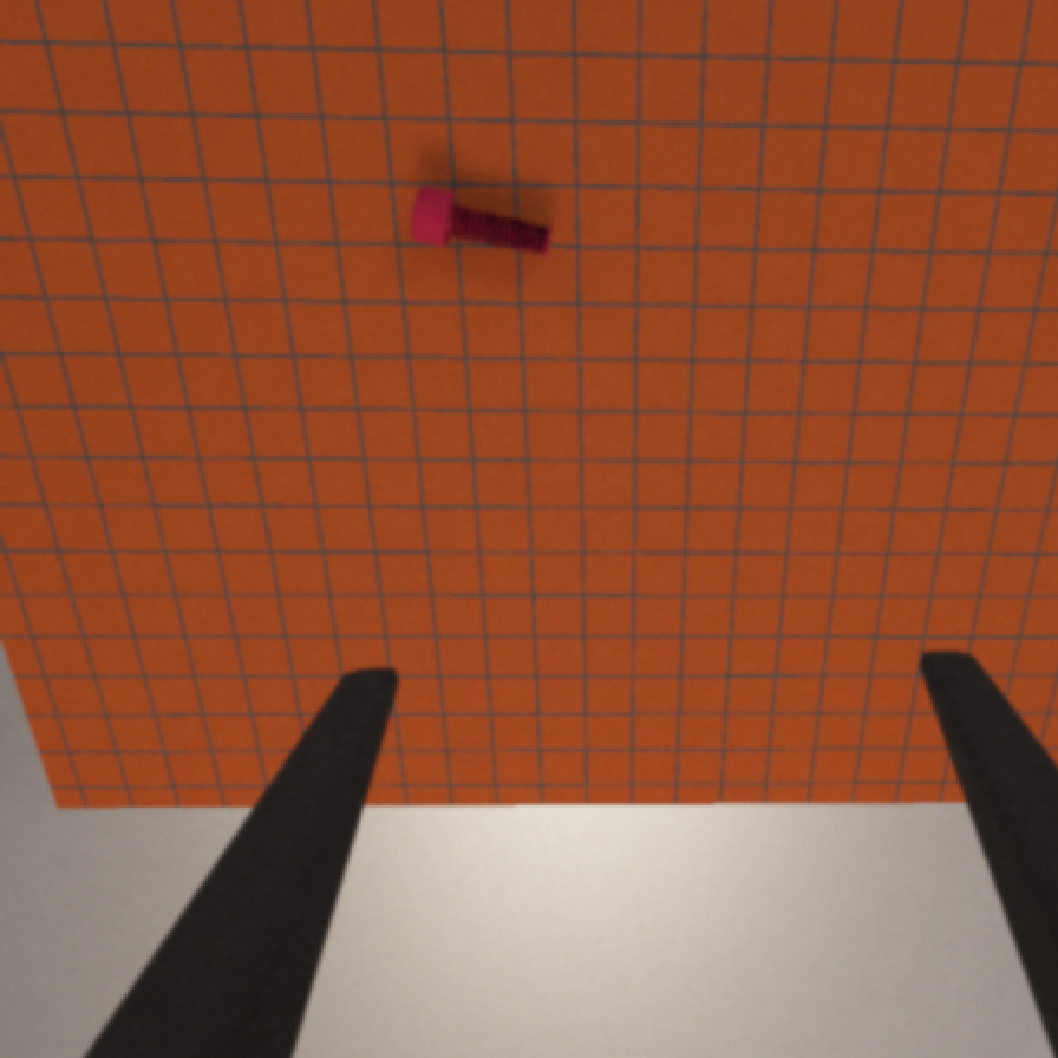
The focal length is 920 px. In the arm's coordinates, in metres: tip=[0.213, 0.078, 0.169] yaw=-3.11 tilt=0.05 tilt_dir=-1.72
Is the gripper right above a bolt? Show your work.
Bolt: at (473, 225)
Spot straight below the gripper: (645, 310)
Gap right in the image ≈ -0.046 m
Gap up in the image ≈ 0.029 m
Image right, in the arm's axes = (cos(yaw), sin(yaw)) = (cos(-3.11), sin(-3.11)) = (-1.000, -0.032)
Image up, in the arm's axes = (-sin(yaw), cos(yaw)) = (0.032, -1.000)
Move = gap right * image right + gap up * image up = -0.046 * (-1.000, -0.032) + 0.029 * (0.032, -1.000) = (0.047, -0.028) m
Target = tip + move = (0.213, 0.078) + (0.047, -0.028) = (0.260, 0.050) m
Length of the move = sqrt(0.047^2 + (-0.028)^2) = 0.055 m
Lined up (within 0.02 m)? 0.055 >= 0.02, so no
